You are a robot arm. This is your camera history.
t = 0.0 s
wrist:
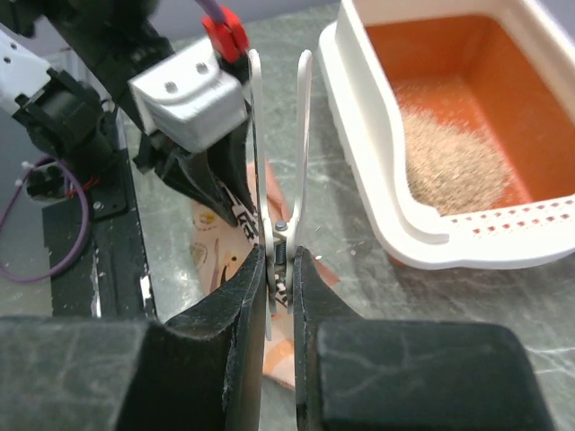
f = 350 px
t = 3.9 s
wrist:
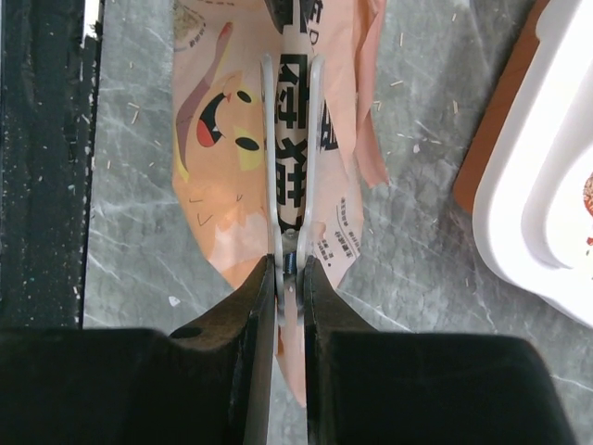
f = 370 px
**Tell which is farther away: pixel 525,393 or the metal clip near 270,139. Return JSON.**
{"answer": "metal clip near 270,139"}

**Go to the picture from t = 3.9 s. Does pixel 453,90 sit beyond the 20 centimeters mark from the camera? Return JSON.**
{"answer": true}

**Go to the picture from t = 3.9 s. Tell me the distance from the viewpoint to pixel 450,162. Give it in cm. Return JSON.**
{"answer_cm": 31.5}

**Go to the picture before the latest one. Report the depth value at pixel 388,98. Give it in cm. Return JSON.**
{"answer_cm": 35.8}

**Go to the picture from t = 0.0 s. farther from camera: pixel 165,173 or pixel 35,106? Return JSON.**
{"answer": "pixel 35,106"}

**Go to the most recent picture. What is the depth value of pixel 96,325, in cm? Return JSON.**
{"answer_cm": 30.9}

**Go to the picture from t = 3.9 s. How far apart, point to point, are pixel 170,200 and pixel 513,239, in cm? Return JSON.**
{"answer_cm": 24.6}

